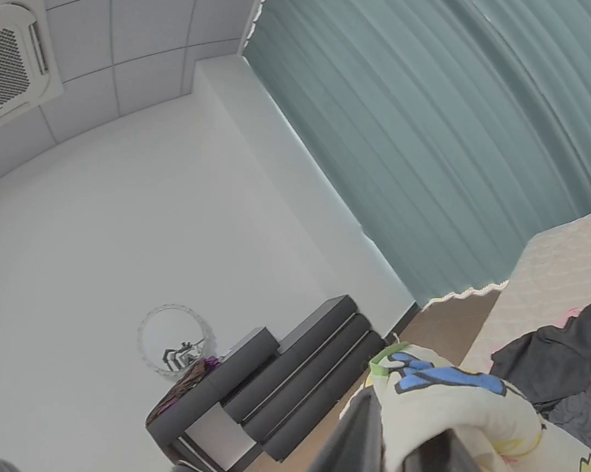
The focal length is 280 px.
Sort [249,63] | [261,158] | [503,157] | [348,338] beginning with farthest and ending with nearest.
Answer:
1. [249,63]
2. [261,158]
3. [348,338]
4. [503,157]

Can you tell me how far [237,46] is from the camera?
2417 mm

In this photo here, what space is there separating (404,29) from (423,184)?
3.180 ft

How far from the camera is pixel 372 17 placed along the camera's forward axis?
137.5 centimetres

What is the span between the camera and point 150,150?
7.802 ft

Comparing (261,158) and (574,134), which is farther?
(261,158)

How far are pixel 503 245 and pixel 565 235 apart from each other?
679mm

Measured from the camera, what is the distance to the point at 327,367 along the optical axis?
6.186 feet

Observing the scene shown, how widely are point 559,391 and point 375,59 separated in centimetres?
183.5

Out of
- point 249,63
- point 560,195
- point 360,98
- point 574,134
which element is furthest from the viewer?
point 249,63

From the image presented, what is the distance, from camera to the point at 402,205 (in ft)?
6.288

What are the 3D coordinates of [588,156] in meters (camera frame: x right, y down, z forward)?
(1.297, -0.394, 0.795)

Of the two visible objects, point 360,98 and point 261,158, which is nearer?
point 360,98

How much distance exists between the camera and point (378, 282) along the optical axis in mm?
2238

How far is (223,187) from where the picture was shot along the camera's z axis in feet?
8.064

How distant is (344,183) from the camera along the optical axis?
2254 millimetres

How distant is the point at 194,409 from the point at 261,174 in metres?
1.689

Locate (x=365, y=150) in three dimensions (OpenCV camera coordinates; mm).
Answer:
(481, -620, 1929)

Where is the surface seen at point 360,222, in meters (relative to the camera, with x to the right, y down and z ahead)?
(0.535, -0.115, 2.317)

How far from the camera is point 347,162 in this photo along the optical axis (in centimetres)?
212.0

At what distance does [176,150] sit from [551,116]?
8.848ft

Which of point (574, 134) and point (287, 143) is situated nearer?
point (574, 134)

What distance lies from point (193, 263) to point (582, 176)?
2536 mm
